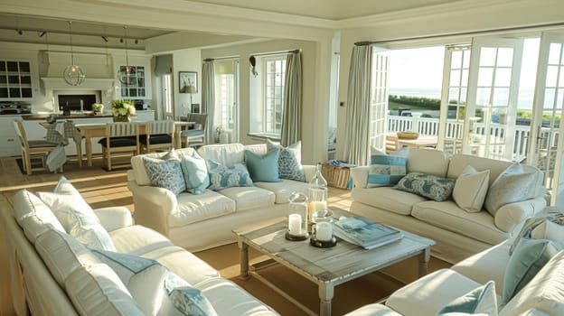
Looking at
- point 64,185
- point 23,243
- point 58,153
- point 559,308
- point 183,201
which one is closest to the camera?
point 559,308

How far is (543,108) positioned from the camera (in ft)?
15.3

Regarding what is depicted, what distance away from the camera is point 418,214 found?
3.97 meters

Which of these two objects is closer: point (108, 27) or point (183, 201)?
point (183, 201)

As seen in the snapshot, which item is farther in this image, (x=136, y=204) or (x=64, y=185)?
(x=136, y=204)

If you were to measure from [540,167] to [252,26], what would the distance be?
162 inches

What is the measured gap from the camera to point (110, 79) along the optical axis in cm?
1084

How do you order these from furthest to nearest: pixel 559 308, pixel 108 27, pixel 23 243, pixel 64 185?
pixel 108 27, pixel 64 185, pixel 23 243, pixel 559 308

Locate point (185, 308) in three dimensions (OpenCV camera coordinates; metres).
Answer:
(-0.34, 0.53, 1.43)

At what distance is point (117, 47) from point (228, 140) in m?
4.13

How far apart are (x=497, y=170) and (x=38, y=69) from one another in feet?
33.8

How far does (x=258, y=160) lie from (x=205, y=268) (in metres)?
2.28

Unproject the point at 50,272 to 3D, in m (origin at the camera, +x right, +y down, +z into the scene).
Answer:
(-0.95, 0.47, 1.67)

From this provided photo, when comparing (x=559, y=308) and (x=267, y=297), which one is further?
(x=267, y=297)

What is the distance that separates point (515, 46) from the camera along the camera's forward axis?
16.7ft

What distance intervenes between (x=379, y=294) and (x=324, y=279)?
0.89 m

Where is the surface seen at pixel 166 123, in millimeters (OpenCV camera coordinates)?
(-2241, -677, 7926)

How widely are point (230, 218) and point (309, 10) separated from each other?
3.80 metres

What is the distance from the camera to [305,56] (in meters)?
7.11

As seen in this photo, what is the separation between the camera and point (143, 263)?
1.71 meters

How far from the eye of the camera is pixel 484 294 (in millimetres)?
1520

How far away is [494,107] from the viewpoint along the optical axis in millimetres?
5207

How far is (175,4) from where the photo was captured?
4945 mm
